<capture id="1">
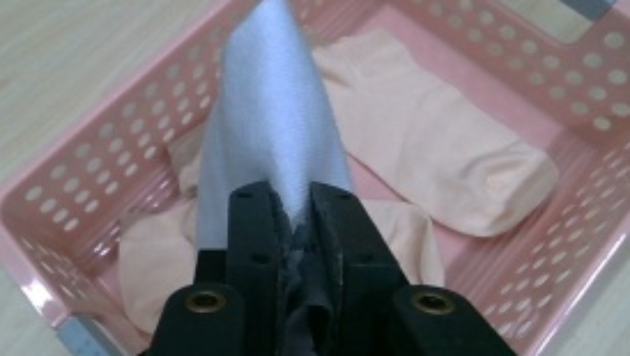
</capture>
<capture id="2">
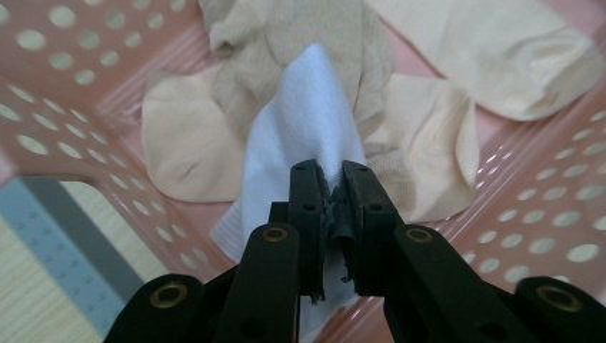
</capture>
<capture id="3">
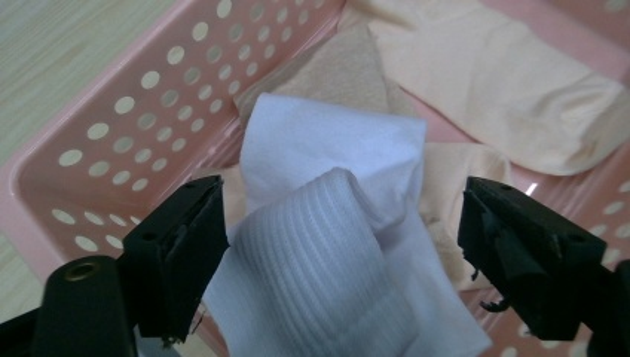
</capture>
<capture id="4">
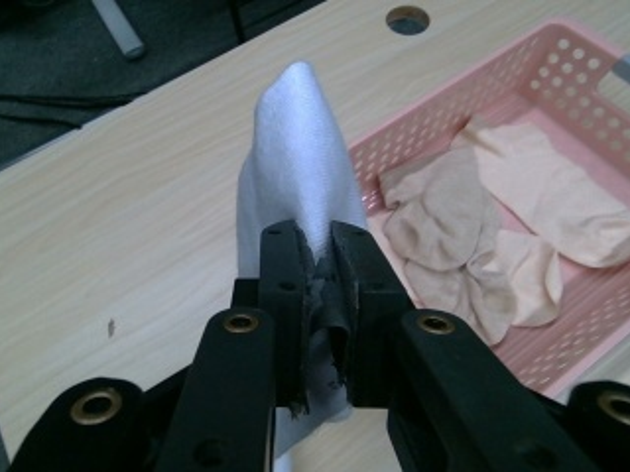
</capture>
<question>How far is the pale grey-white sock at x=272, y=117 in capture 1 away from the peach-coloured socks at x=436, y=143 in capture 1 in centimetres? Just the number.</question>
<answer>21.9</answer>
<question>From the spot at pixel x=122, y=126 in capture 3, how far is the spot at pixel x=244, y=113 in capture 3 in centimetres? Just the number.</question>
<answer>6.5</answer>
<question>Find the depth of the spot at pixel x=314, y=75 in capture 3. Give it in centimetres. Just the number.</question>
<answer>18.3</answer>
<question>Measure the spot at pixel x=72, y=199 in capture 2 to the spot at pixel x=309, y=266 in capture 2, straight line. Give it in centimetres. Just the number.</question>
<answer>7.8</answer>
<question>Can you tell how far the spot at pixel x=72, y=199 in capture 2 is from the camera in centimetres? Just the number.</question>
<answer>9.7</answer>
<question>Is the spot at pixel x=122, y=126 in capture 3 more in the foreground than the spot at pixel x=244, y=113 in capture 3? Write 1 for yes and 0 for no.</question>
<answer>1</answer>
